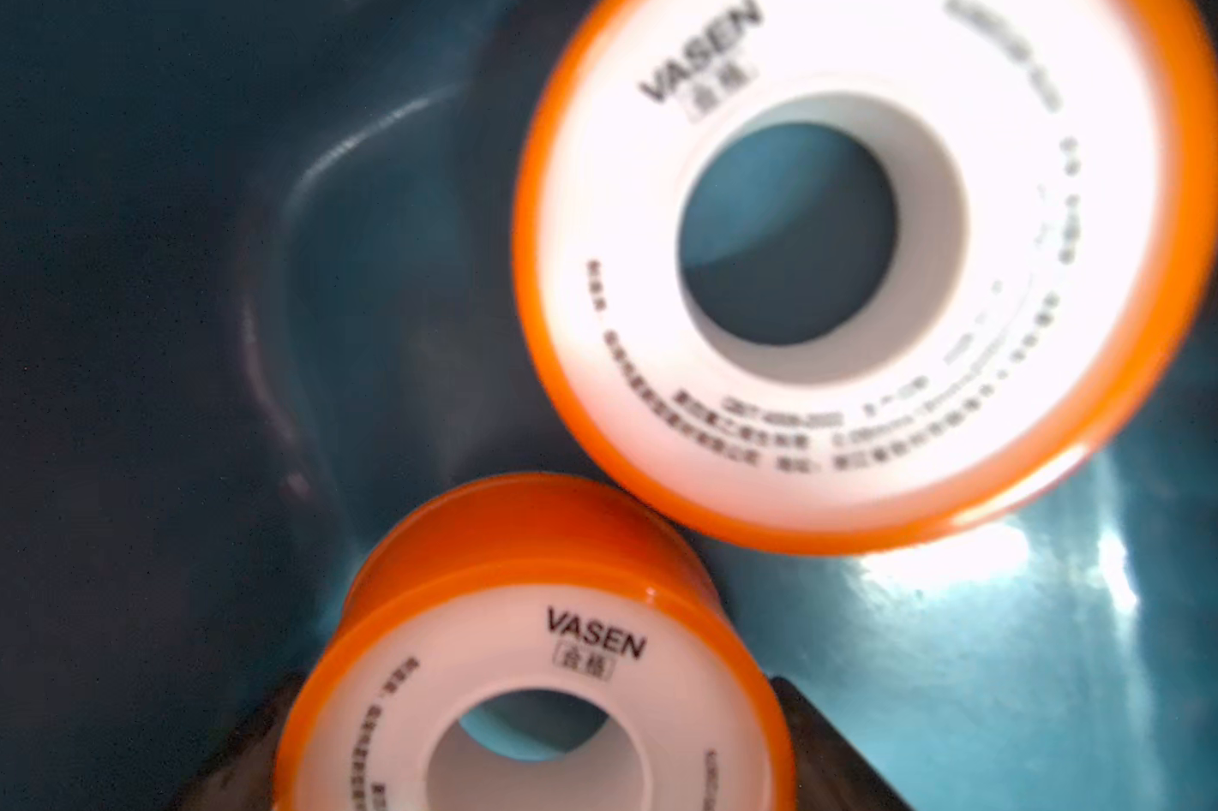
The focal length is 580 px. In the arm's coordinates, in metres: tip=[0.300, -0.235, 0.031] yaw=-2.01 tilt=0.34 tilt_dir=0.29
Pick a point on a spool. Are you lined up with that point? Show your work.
Spool: pixel (419, 796)
Where the gripper would land: (538, 707)
Error right in the image: about -0.009 m
Error up in the image: about 0.008 m, after correcting for the viewing angle (in raw pixels, the point is below the landing spot)
Image right, in the arm's axes = (cos(yaw), sin(yaw)) = (cos(-2.01), sin(-2.01)) = (-0.425, -0.905)
Image up, in the arm's axes = (-sin(yaw), cos(yaw)) = (0.905, -0.425)
Move = error right * image right + error up * image up = -0.009 * (-0.425, -0.905) + 0.008 * (0.905, -0.425) = (0.011, 0.005) m
New position = tip + move = (0.300, -0.235) + (0.011, 0.005) = (0.311, -0.230) m
Distance to move = sqrt(0.011^2 + 0.005^2) = 0.012 m
Lined up (within 0.02 m)? 0.012 < 0.02, so yes
